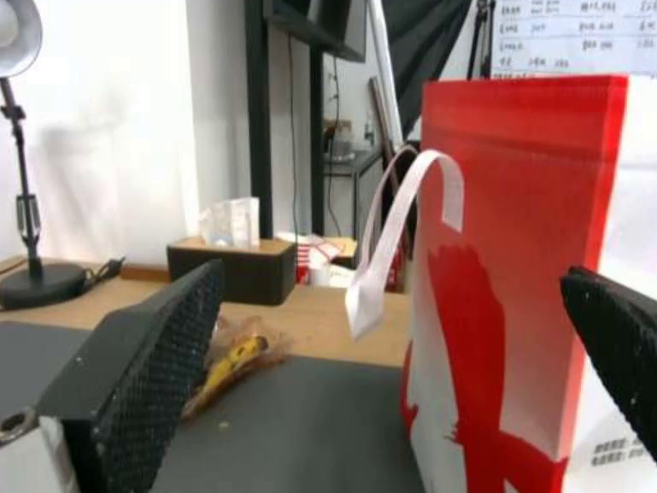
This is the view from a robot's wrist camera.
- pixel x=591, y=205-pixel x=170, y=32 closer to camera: pixel x=591, y=205
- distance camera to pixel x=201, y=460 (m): 0.449
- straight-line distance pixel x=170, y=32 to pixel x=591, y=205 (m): 0.871
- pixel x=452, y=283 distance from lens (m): 0.254
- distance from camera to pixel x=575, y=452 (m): 0.165
